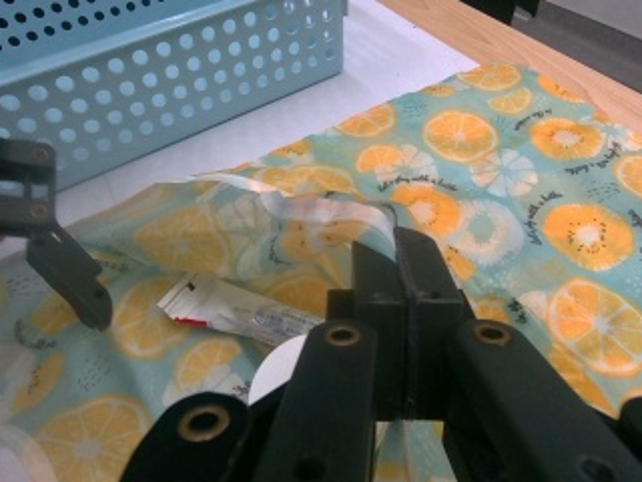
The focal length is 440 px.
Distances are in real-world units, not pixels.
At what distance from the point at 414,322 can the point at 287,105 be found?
292mm

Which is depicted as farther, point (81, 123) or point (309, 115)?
point (309, 115)

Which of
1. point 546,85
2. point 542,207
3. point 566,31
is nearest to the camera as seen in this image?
point 542,207

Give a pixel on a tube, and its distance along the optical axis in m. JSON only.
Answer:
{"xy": [245, 312], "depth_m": 0.215}

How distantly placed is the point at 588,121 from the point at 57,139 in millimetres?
348

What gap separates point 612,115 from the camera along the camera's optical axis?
32.8 cm

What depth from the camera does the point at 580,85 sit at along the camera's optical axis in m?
0.36

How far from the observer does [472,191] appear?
266mm

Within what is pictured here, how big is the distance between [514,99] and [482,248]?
0.14 m

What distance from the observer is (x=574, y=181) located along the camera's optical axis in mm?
259

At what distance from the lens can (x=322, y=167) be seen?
0.957ft

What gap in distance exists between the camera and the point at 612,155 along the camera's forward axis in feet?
0.87

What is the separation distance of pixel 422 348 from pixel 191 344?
17.3 cm

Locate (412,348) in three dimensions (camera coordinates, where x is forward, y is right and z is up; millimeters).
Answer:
(79, 17, -20)

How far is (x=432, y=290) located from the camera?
0.08 m

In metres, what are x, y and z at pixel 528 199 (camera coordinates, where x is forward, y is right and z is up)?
(0.257, 0.127, 0.025)

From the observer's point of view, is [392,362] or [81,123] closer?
[392,362]

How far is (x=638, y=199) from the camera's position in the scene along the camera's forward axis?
241 mm
